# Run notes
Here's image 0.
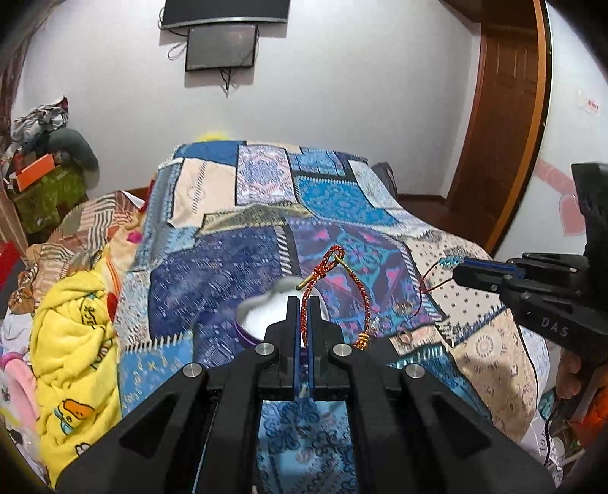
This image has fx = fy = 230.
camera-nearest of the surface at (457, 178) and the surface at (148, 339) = the surface at (148, 339)
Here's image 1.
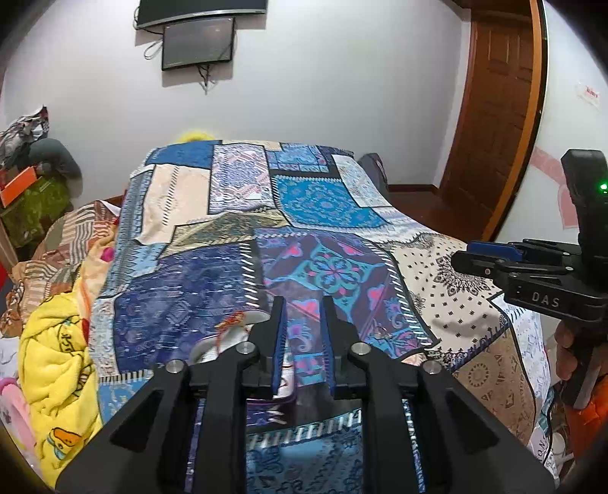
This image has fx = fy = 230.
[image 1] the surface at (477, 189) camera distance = 152.1 centimeters
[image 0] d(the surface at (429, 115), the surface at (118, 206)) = 215.5 centimeters
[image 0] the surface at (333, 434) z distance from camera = 15.2 centimeters
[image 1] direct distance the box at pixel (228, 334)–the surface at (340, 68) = 155.9 centimeters
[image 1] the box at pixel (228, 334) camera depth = 20.5 centimeters
